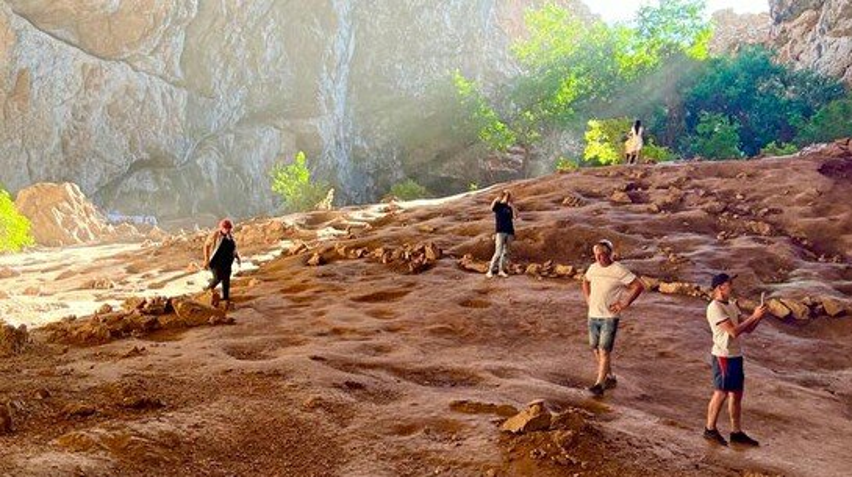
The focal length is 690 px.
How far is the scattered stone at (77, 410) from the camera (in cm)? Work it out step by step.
Edges: (62, 411), (96, 409)
Actual size ≈ 31.0 cm
Apparent size = √((96 - 62)² + (411 - 409)²) = 34 px
Depth = focal length × actual size / apparent size = 690 × 31.0 / 34 = 629.1 cm
